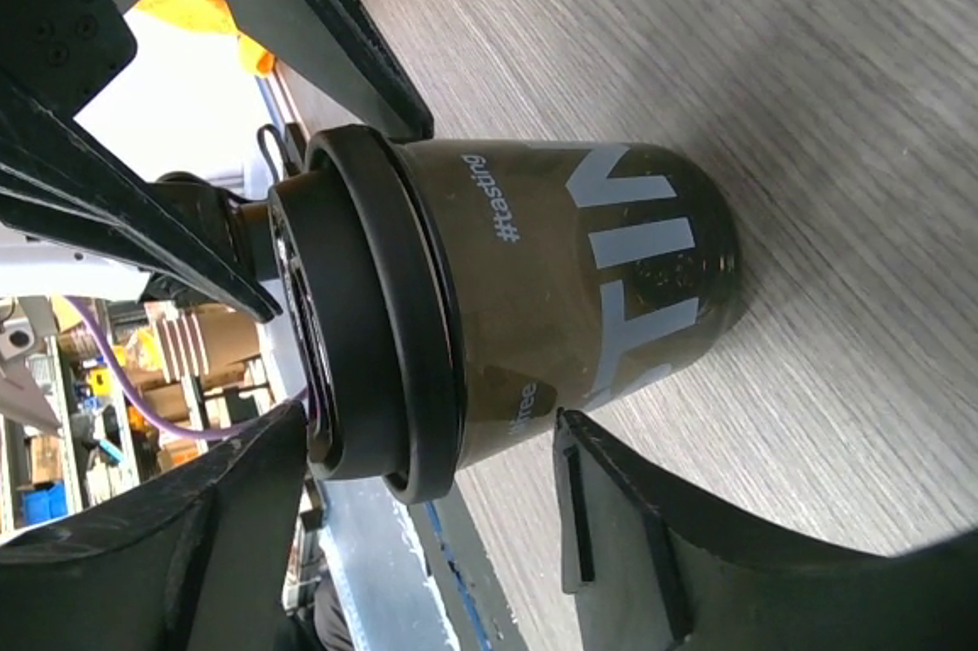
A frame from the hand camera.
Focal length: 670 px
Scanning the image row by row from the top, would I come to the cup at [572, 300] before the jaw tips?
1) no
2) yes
2)
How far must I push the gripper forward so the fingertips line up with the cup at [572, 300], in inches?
0.5 in
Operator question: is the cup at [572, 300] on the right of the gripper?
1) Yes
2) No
1)
